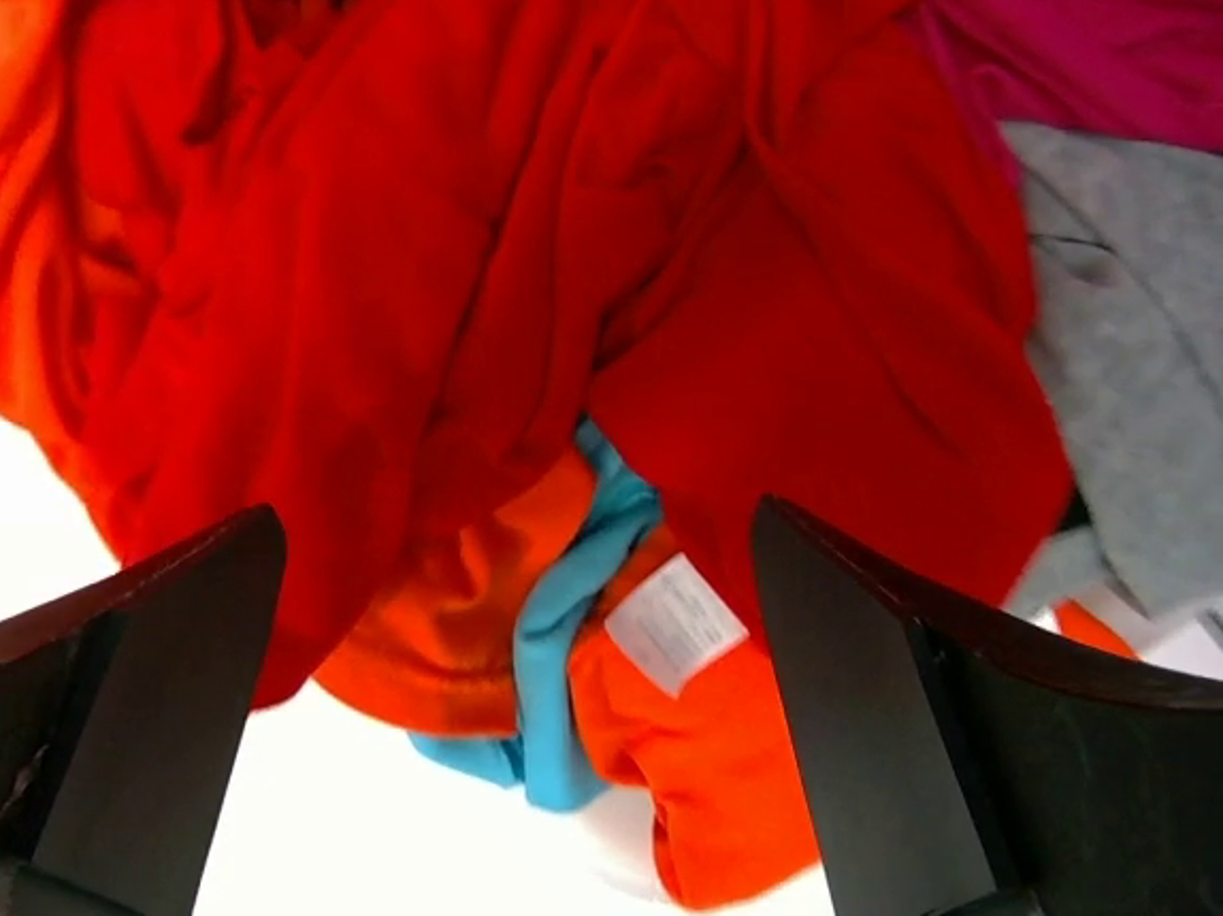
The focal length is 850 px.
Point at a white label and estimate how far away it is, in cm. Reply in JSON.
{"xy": [674, 625], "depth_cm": 21.3}
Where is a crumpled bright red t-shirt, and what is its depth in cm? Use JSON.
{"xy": [563, 214], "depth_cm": 17.8}
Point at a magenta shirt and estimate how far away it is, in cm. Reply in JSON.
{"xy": [1117, 3], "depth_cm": 16.8}
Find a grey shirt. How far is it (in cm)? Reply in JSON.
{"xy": [1138, 365], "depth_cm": 17.9}
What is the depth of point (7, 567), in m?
0.403
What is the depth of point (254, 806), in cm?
39.4
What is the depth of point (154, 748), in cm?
10.0
